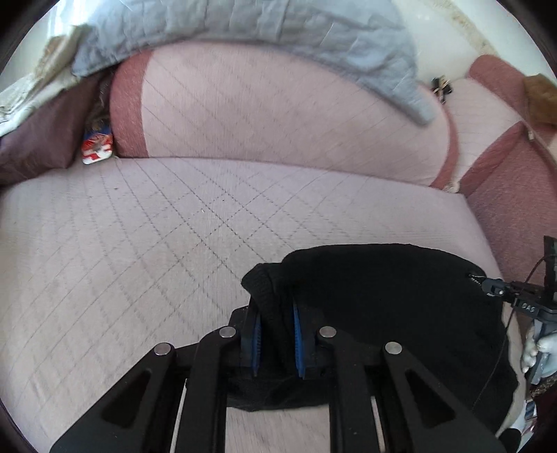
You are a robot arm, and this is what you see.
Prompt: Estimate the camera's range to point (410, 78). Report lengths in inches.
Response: about 9.4 inches

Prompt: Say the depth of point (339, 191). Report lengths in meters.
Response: about 0.334 meters

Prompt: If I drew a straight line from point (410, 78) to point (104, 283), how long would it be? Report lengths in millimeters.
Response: about 523 millimeters

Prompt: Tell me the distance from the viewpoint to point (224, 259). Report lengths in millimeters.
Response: about 223 millimeters

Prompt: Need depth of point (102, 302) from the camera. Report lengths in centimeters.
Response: about 15.9 centimeters

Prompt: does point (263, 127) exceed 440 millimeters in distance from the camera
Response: no

